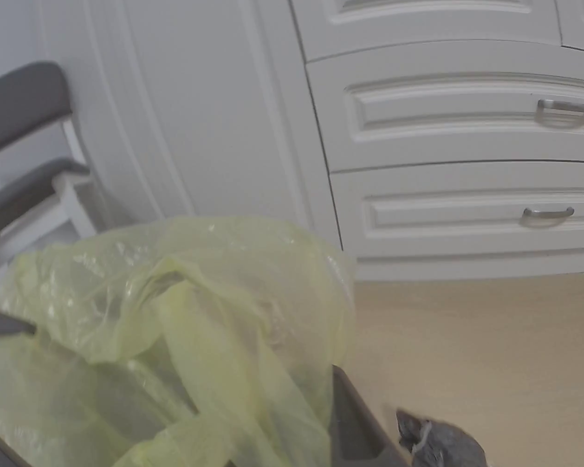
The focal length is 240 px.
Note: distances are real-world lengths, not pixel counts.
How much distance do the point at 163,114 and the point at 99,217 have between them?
55.4 cm

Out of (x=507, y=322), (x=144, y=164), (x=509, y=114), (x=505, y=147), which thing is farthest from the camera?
(x=144, y=164)

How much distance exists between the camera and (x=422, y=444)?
163 millimetres

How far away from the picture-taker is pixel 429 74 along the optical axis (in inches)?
10.43

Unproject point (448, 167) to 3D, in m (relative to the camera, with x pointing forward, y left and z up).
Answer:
(0.325, -0.245, 0.107)

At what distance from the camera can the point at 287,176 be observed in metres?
0.432

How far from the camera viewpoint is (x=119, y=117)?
1.546ft

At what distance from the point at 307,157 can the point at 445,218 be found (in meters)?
0.267

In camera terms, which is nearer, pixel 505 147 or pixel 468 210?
pixel 505 147

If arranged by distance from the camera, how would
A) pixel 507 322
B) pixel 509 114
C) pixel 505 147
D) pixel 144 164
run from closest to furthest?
pixel 509 114
pixel 505 147
pixel 507 322
pixel 144 164

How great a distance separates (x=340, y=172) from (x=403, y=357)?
13.00 inches

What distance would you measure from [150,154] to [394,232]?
0.562 meters

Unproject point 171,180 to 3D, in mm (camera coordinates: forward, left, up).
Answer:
(526, 282, 124)

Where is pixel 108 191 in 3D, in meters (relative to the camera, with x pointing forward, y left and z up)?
(0.635, 0.567, 0.131)

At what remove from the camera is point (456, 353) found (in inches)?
12.30

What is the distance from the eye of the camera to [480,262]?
0.398 meters

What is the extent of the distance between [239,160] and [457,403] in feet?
1.790

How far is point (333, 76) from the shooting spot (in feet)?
1.025

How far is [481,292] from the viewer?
0.393 meters

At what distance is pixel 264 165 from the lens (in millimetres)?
434

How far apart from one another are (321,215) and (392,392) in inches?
12.99

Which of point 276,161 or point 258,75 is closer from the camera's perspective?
point 258,75

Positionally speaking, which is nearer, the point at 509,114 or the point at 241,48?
the point at 509,114
